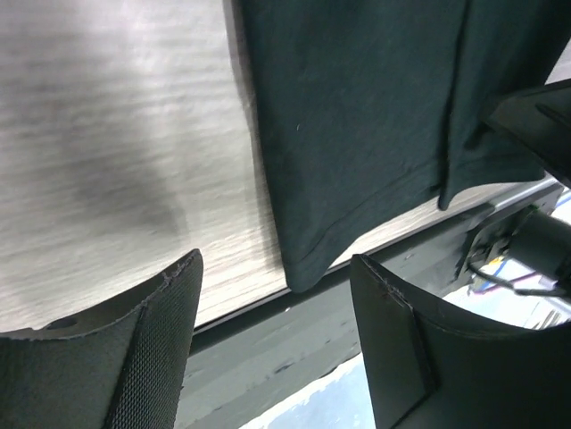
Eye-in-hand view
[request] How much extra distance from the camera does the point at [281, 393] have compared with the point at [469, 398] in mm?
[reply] 217 mm.
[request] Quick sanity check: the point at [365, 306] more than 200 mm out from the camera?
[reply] No.
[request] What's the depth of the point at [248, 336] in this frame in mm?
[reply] 214 mm.
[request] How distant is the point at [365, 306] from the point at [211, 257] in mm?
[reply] 80 mm.
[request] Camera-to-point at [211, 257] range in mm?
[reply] 168 mm.
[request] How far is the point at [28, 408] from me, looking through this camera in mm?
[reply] 51 mm.
